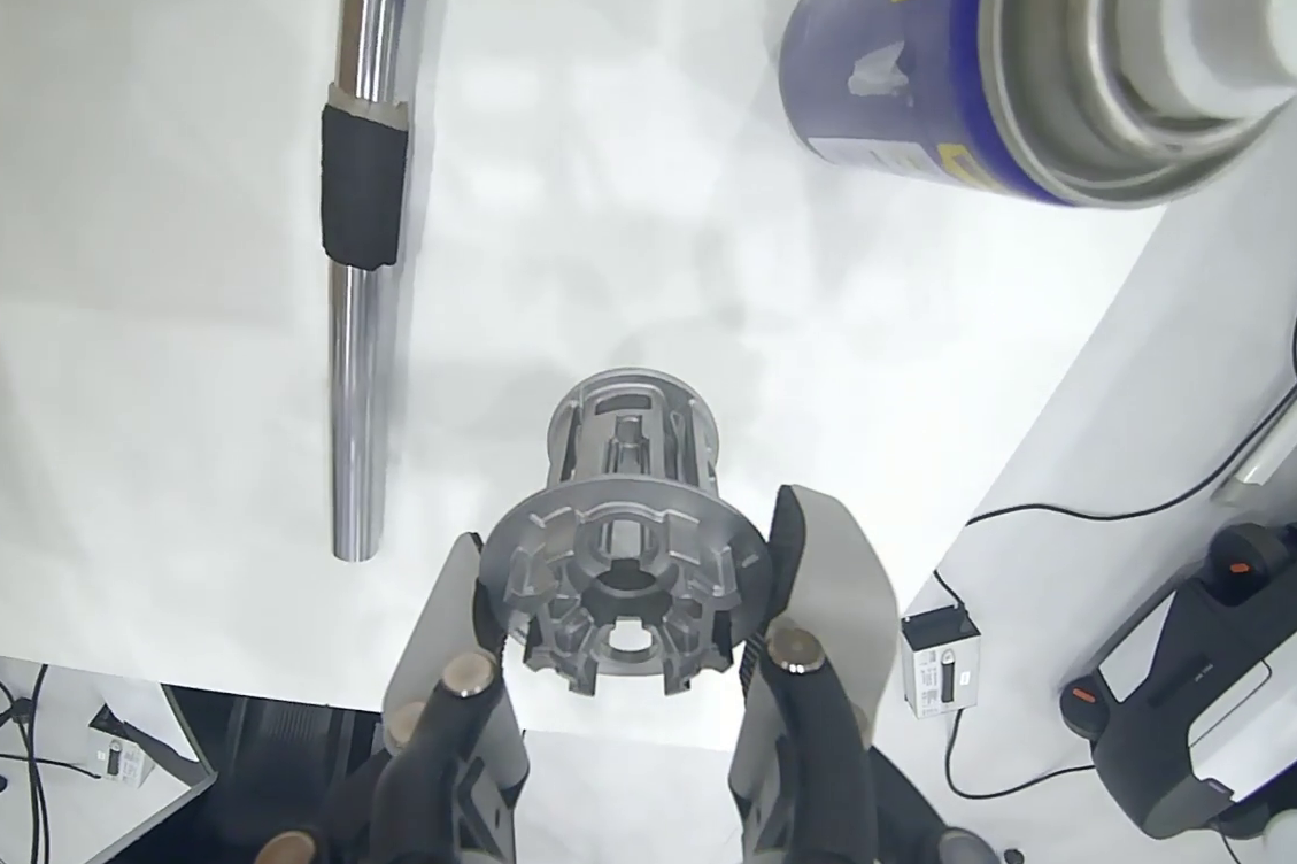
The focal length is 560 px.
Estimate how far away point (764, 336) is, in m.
0.168
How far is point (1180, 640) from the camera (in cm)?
101.3
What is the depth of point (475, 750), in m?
0.080
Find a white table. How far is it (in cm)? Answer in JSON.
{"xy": [103, 187], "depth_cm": 13.6}
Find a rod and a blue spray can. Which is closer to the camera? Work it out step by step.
Rod: at (357, 245), depth: about 13.5 cm
Blue spray can: at (964, 51), depth: about 6.0 cm
Comparison: 6.0 < 13.5
Closer to the camera: blue spray can
